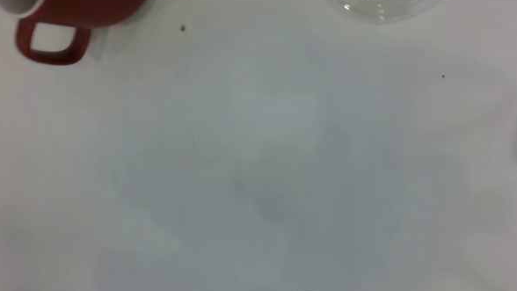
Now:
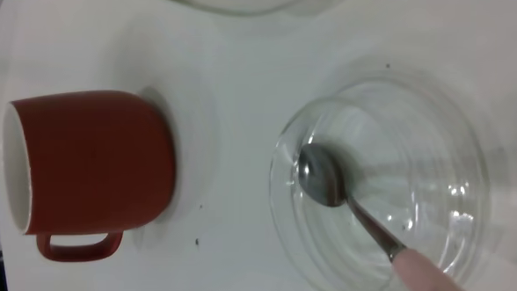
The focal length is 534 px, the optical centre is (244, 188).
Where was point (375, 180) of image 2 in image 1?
out of view
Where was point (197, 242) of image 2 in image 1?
[183, 28]
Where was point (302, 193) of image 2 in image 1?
out of view
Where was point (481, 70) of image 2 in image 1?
out of view
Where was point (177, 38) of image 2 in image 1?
out of view
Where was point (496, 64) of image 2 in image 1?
out of view
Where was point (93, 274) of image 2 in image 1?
[27, 108]
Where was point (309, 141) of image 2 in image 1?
out of view
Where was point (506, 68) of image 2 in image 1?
out of view
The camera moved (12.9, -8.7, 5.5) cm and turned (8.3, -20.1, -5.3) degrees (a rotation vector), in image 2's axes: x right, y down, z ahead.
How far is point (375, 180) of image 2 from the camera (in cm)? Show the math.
Same point in image 1: out of view, so can't triangulate
Estimated depth ≈ 20.5 cm
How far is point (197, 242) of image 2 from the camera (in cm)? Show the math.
Same point in image 1: (183, 28)
Lens distortion: small
Corrected for the turn = (183, 28) rotated by (-8.3, 20.1, 5.3) degrees = (384, 111)
Parallax in x = 384 − 197 = 187 px
Pixels from centre = 384 − 244 = 140 px
Depth = (focal length × move right − pixels from centre × move ahead) ÷ parallax = (534 × 12.9 − 140 × 5.5) ÷ 187 = (6888.6 − 770) ÷ 187 = 6118.6 ÷ 187 = 32.7 cm
